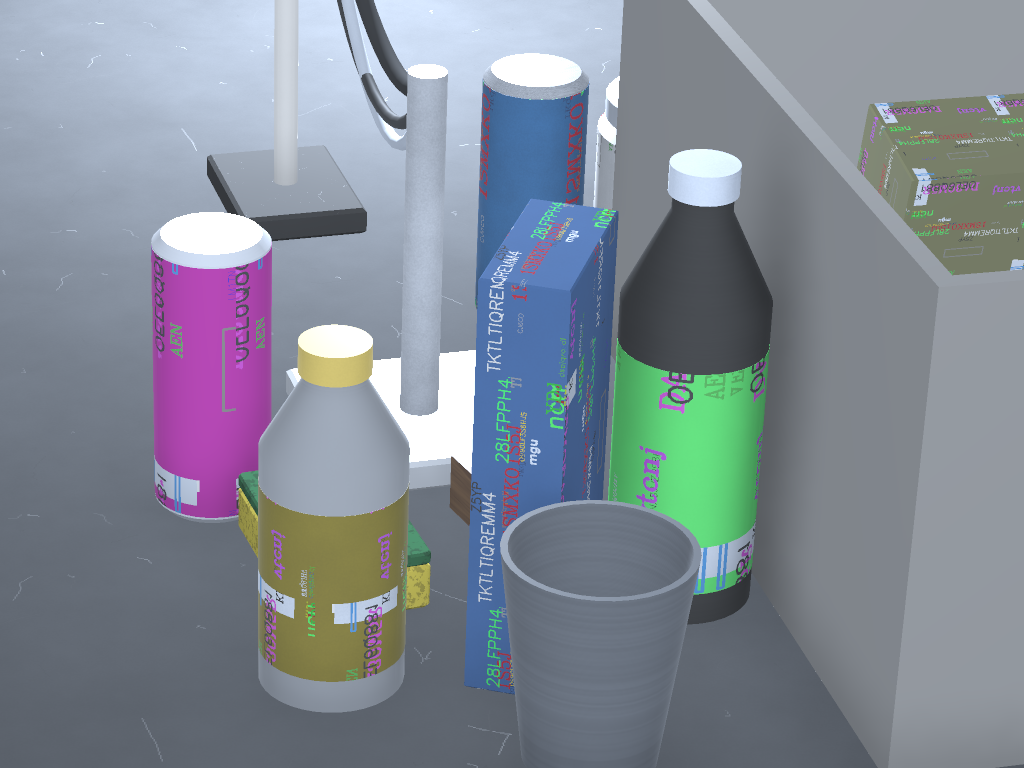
Operator: The cup at column 591, row 645 — depth?
Robot: Seen from the camera, the cup at column 591, row 645 lies at a depth of 1.26 m.
Operator: What's the length of the vector from the can at column 209, row 360 to the bottle at column 332, row 533?
Robot: A straight line from the can at column 209, row 360 to the bottle at column 332, row 533 would be 0.16 m long.
Operator: Please give distance of the cup at column 591, row 645 from point column 284, row 383.
Robot: The cup at column 591, row 645 and point column 284, row 383 are 0.39 m apart.
Operator: Point column 285, row 461 and point column 150, row 416: distance?
Robot: Straight-line distance, point column 285, row 461 to point column 150, row 416: 0.28 m.
Operator: How far into the scene is the can at column 209, row 360, counting from the camera?
Robot: The can at column 209, row 360 appears at a camera distance of 1.44 m.
Operator: From where this photo was taken, how far away is the bottle at column 332, row 533?
Robot: In camera coordinates, the bottle at column 332, row 533 has a depth of 1.31 m.
